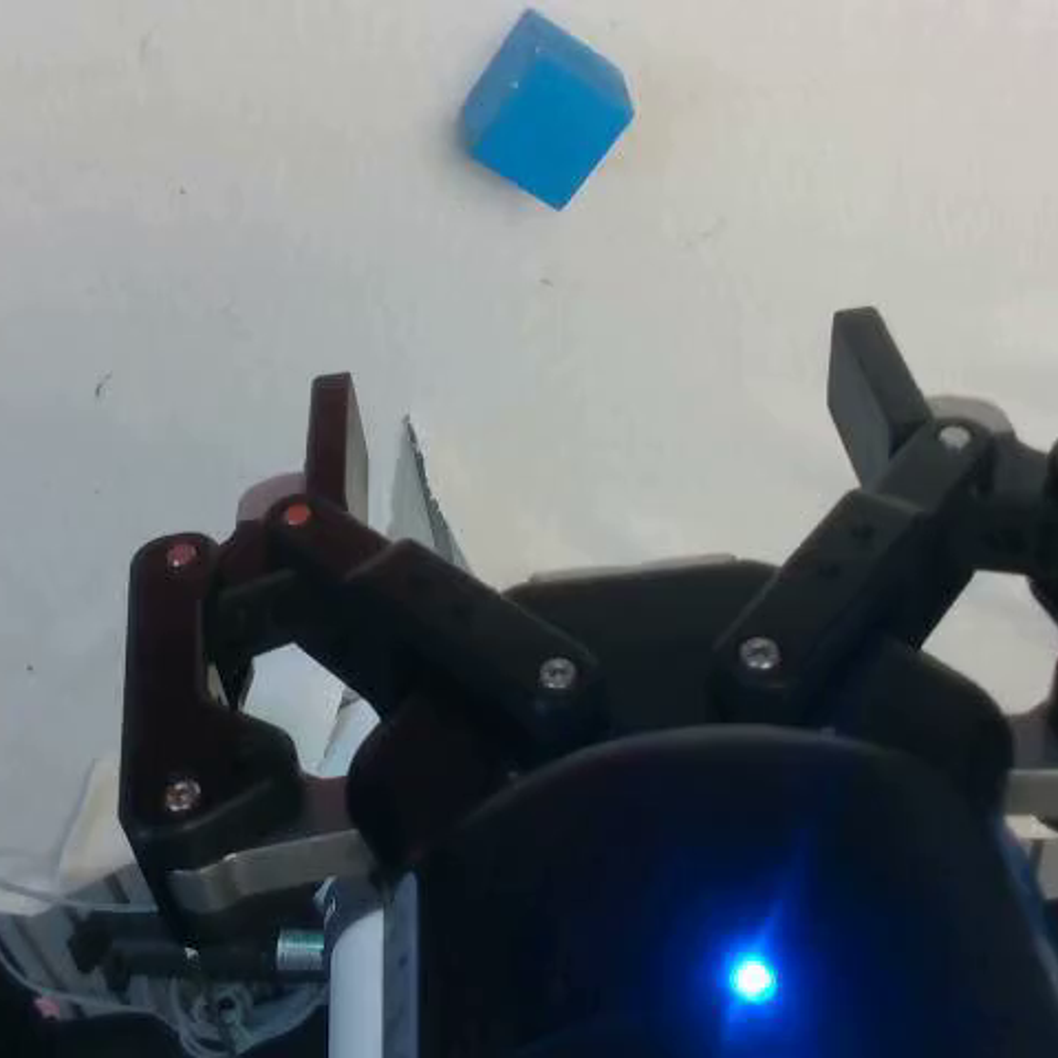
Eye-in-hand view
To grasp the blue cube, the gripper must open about 6.1 cm.
